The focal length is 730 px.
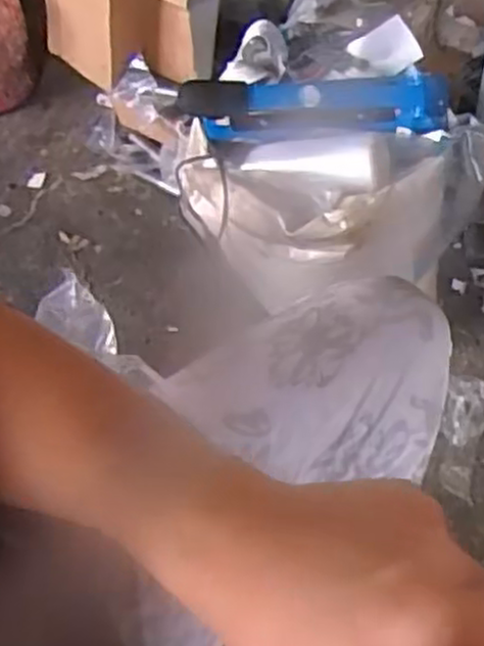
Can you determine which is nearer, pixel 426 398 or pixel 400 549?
pixel 400 549

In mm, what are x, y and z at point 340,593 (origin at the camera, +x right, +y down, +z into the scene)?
(34, 89, 242)

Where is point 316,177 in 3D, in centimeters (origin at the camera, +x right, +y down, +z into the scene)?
(8.9, -16.7, 83.6)

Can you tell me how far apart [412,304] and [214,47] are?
88.2cm

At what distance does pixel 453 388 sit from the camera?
1102mm

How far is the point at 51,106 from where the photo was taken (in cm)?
144.9

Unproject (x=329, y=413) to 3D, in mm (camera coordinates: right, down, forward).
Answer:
(64, 63, 515)

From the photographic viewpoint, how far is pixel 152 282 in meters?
1.333

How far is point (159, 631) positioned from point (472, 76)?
1.118 meters

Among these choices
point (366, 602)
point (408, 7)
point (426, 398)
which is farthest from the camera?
point (408, 7)

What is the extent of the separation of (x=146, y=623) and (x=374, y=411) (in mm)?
197

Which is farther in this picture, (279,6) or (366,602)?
(279,6)

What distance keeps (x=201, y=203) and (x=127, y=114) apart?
49.2cm

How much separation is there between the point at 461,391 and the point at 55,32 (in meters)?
0.917

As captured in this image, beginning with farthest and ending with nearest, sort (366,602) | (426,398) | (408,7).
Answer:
(408,7)
(426,398)
(366,602)

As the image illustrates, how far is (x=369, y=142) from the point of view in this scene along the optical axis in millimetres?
807

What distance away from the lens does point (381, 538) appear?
0.254 meters

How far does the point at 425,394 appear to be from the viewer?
54.5cm

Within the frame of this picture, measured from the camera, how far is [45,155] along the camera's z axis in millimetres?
1396

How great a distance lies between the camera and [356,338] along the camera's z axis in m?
0.523

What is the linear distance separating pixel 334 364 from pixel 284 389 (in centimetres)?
3.9

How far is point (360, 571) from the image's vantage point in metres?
0.244

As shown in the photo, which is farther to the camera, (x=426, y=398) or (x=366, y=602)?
(x=426, y=398)
